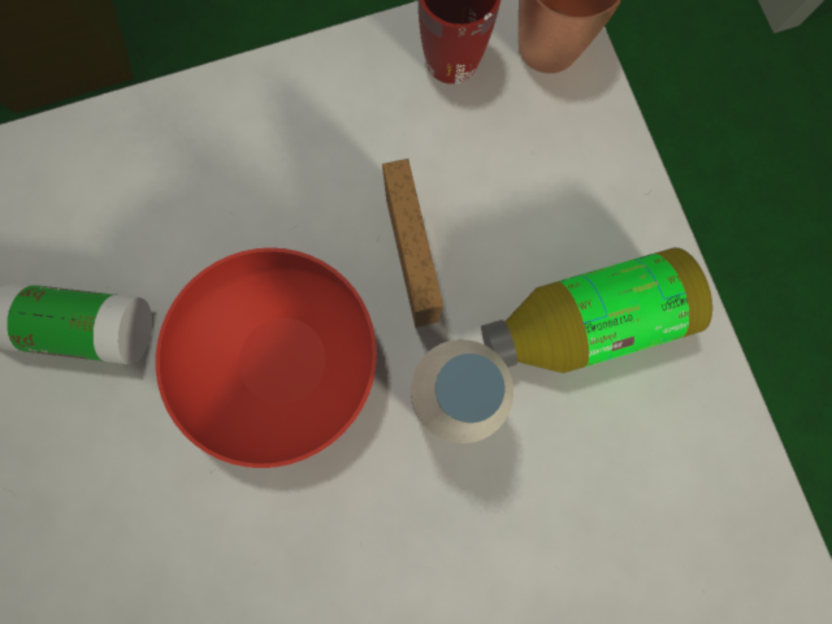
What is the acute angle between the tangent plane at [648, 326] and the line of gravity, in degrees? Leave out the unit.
55

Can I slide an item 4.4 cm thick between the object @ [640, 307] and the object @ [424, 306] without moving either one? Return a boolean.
false

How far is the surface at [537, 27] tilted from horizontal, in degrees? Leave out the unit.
84

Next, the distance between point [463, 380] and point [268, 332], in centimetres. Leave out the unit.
18.1

